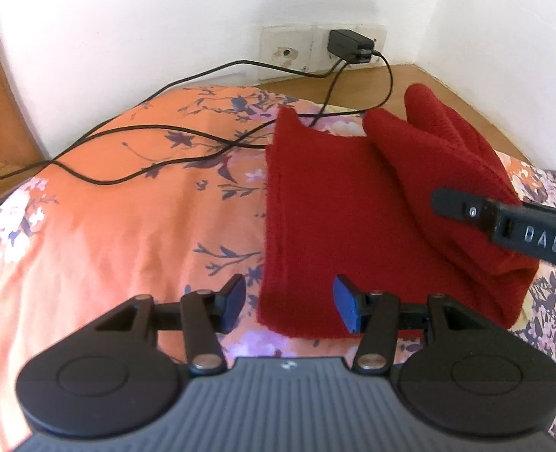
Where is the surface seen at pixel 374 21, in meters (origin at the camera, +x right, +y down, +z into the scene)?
(0.172, -0.371, 0.391)

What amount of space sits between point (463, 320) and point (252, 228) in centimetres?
19.9

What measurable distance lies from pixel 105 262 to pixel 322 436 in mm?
236

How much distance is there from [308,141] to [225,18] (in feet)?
0.669

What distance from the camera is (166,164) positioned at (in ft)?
0.897

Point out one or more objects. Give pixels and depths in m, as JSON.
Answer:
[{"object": "floral bedspread", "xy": [134, 221], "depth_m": 0.238}, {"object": "red knit garment", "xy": [346, 221], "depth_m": 0.223}]

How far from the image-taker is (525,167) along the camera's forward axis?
13.97 inches

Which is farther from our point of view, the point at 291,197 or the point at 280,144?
the point at 280,144

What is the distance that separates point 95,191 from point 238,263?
0.170m

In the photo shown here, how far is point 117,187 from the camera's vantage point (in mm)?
254

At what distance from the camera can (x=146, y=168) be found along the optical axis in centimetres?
26.6

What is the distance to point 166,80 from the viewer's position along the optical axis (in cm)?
31.0

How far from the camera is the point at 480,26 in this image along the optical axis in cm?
34.6

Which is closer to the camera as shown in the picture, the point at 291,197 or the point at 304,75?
the point at 291,197

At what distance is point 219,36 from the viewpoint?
0.300 m

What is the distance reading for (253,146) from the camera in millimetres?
302

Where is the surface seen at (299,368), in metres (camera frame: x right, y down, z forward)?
(0.005, 0.033, 0.060)

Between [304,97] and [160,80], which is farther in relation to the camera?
[304,97]
